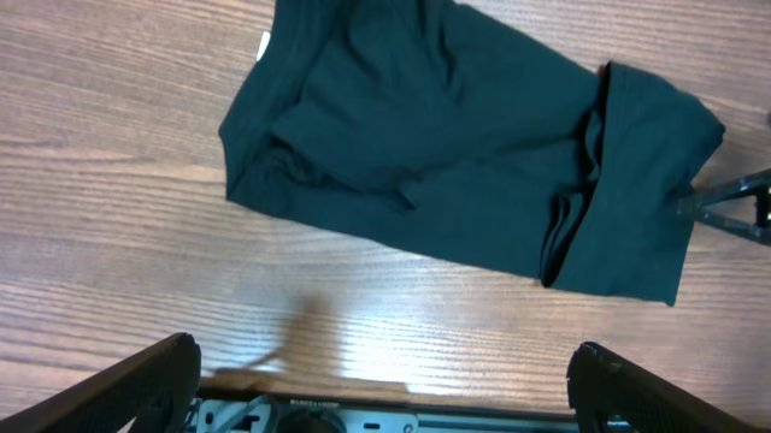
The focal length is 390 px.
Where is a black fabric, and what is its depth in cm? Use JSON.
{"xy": [424, 137], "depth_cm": 37.1}
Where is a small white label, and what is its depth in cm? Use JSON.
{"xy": [266, 34], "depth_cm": 34.6}
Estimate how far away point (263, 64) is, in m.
0.345
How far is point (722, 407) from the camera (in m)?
0.463
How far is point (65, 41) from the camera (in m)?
0.323
